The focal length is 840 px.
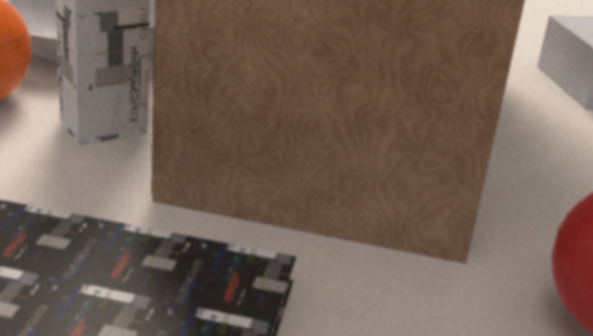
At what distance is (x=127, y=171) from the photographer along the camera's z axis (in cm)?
50.4

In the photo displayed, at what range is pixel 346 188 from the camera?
0.45 m

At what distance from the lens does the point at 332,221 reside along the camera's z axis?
1.504 feet

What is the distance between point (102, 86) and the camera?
0.52 m

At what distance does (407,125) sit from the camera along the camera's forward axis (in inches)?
16.69

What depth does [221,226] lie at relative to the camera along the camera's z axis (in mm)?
462

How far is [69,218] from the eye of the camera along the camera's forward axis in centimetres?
42.4

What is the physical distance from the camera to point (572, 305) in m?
0.39

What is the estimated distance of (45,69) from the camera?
0.63 metres
